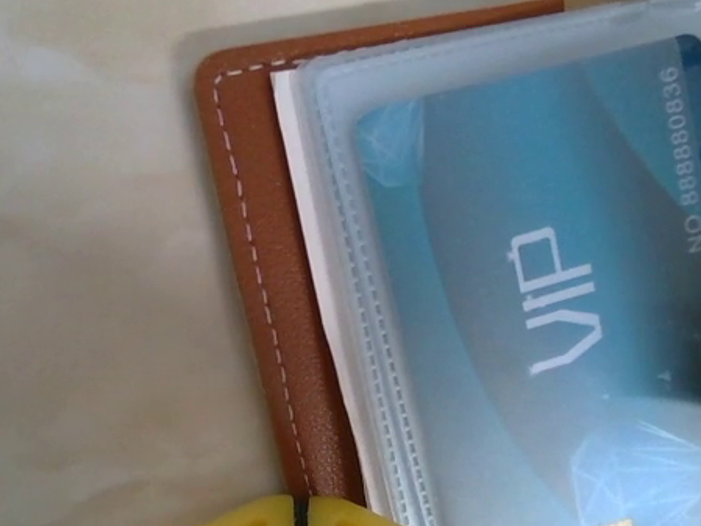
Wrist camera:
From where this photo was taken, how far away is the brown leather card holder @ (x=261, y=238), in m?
about 0.083 metres
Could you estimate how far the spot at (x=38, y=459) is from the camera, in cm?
about 7.6 centimetres
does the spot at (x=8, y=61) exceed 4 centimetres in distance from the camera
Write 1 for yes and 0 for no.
1
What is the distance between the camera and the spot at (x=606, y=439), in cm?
about 9.5 centimetres
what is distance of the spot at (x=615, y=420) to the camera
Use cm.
about 9.5 centimetres
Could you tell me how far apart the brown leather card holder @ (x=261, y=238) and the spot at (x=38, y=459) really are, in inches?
about 1.6 inches
